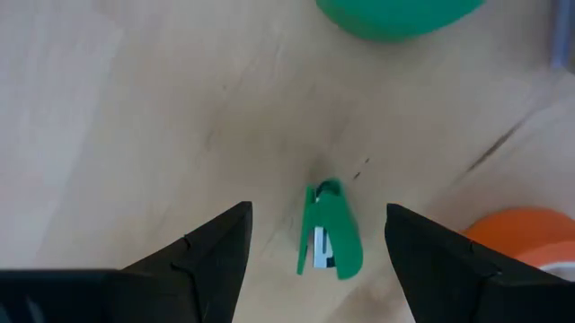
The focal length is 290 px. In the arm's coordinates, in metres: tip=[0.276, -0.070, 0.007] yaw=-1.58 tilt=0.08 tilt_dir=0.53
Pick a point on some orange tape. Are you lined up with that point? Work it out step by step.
Orange tape: pixel (530, 238)
Spot straight below the gripper: (316, 213)
Error right in the image ≈ 0.078 m
Error up in the image ≈ -0.007 m
Image right, in the arm's axes = (cos(yaw), sin(yaw)) = (cos(-1.58), sin(-1.58)) = (-0.009, -1.000)
Image up, in the arm's axes = (-sin(yaw), cos(yaw)) = (1.000, -0.009)
Move = error right * image right + error up * image up = 0.078 * (-0.009, -1.000) + (-0.007) * (1.000, -0.009) = (-0.008, -0.078) m
New position = tip + move = (0.276, -0.070) + (-0.008, -0.078) = (0.268, -0.148) m
Distance to move = sqrt((-0.008)^2 + (-0.078)^2) = 0.078 m
Lined up (within 0.02 m)? 0.078 >= 0.02, so no
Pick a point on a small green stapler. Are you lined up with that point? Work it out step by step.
Small green stapler: pixel (328, 242)
Spot straight below the gripper: (316, 213)
Error right in the image ≈ 0.005 m
Error up in the image ≈ -0.015 m
Image right, in the arm's axes = (cos(yaw), sin(yaw)) = (cos(-1.58), sin(-1.58)) = (-0.009, -1.000)
Image up, in the arm's axes = (-sin(yaw), cos(yaw)) = (1.000, -0.009)
Move = error right * image right + error up * image up = 0.005 * (-0.009, -1.000) + (-0.015) * (1.000, -0.009) = (-0.015, -0.005) m
New position = tip + move = (0.276, -0.070) + (-0.015, -0.005) = (0.261, -0.075) m
Distance to move = sqrt((-0.015)^2 + (-0.005)^2) = 0.016 m
Lined up (within 0.02 m)? 0.016 < 0.02, so yes
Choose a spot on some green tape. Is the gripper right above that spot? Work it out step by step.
Green tape: pixel (394, 13)
Spot straight below the gripper: (316, 213)
Error right in the image ≈ 0.019 m
Error up in the image ≈ 0.066 m
Image right, in the arm's axes = (cos(yaw), sin(yaw)) = (cos(-1.58), sin(-1.58)) = (-0.009, -1.000)
Image up, in the arm's axes = (-sin(yaw), cos(yaw)) = (1.000, -0.009)
Move = error right * image right + error up * image up = 0.019 * (-0.009, -1.000) + 0.066 * (1.000, -0.009) = (0.066, -0.020) m
New position = tip + move = (0.276, -0.070) + (0.066, -0.020) = (0.342, -0.090) m
Distance to move = sqrt(0.066^2 + (-0.020)^2) = 0.069 m
Lined up (within 0.02 m)? 0.069 >= 0.02, so no
